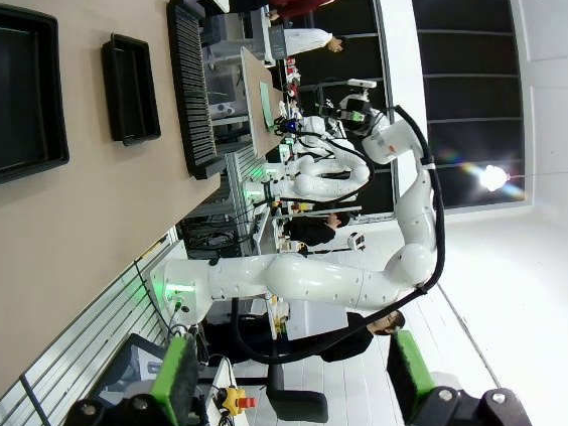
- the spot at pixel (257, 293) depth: 0.9 meters.
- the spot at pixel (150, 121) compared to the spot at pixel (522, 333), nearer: The spot at pixel (150, 121).
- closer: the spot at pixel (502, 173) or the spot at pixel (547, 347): The spot at pixel (547, 347).
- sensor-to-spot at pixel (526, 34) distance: 4.0 meters.
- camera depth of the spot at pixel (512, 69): 4.4 meters.
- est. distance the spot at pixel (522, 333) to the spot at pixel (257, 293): 2.9 meters.
